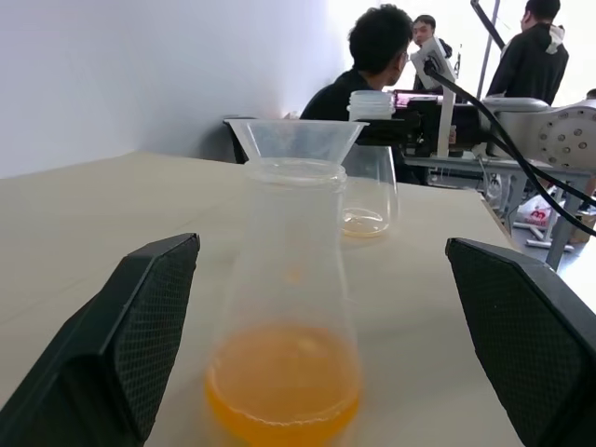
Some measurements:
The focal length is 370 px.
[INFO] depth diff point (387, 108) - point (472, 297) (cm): 24.8
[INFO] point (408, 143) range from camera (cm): 34.5
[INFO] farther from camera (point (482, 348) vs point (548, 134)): point (548, 134)
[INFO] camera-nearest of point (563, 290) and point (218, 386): point (563, 290)
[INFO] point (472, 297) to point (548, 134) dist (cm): 30.9
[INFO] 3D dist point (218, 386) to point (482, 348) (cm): 15.9
